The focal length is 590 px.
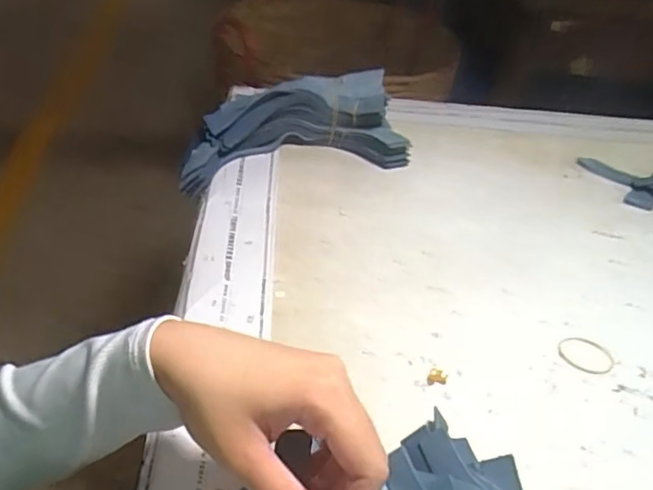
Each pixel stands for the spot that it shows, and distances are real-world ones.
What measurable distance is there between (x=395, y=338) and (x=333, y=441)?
7.95 inches

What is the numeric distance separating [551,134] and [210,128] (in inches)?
16.90

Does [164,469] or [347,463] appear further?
[164,469]

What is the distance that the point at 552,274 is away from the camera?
534 mm

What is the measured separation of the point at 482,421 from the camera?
0.403 meters

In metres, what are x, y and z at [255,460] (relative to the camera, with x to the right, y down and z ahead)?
(-0.031, 0.093, 0.252)

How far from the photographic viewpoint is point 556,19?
1.613m

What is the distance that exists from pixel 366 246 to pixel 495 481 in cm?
24.8

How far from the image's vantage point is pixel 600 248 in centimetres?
57.7

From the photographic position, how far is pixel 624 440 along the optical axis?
404 millimetres

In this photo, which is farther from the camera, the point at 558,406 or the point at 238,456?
the point at 558,406

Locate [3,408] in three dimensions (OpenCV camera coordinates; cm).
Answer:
(-16.8, 8.5, 29.6)

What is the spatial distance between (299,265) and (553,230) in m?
0.259

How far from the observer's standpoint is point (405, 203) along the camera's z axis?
0.596 meters

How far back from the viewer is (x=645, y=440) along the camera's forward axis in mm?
407

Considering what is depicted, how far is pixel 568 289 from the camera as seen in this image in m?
0.522

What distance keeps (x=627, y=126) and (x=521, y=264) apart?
369mm

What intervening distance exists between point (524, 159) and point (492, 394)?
1.232 ft

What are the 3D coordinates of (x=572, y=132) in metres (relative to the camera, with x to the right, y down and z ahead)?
(0.306, -0.141, 0.769)

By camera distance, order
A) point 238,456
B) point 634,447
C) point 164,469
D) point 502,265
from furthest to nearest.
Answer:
1. point 502,265
2. point 634,447
3. point 164,469
4. point 238,456

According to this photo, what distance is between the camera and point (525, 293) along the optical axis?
51.0 centimetres

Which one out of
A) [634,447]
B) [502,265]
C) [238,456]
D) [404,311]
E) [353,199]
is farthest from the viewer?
[353,199]

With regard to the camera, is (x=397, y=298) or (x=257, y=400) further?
(x=397, y=298)
